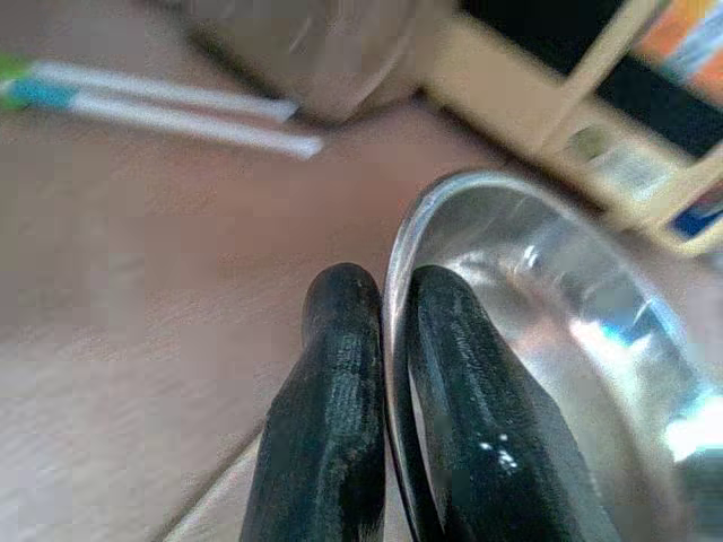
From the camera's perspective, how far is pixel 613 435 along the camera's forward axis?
167 millimetres

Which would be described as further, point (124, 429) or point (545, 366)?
point (545, 366)

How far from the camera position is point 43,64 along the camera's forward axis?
0.607 feet

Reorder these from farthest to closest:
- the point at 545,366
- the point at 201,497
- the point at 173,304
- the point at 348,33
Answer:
the point at 348,33, the point at 545,366, the point at 173,304, the point at 201,497

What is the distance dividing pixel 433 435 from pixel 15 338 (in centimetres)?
11.0

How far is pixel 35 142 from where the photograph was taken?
0.159m

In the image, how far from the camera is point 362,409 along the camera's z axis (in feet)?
0.197

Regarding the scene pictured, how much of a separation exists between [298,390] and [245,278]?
0.098 m

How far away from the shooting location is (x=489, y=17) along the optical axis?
0.264m

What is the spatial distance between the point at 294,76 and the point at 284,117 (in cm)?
2.2

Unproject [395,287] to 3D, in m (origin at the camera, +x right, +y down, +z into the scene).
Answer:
(0.006, 0.003, 0.087)

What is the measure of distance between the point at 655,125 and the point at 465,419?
10.37 inches

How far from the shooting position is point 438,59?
0.949 ft

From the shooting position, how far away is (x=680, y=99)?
0.242 meters

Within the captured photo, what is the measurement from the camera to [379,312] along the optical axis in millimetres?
82

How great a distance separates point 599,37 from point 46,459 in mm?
295

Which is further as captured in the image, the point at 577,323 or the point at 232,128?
the point at 232,128

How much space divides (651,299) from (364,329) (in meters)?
0.144

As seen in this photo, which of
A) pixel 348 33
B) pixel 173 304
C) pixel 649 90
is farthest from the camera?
pixel 649 90

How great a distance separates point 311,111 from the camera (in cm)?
22.8

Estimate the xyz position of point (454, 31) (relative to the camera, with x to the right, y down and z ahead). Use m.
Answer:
(0.054, -0.145, 0.276)

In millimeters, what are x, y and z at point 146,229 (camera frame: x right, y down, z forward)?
(-74, -13, 153)

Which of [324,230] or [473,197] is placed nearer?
[473,197]
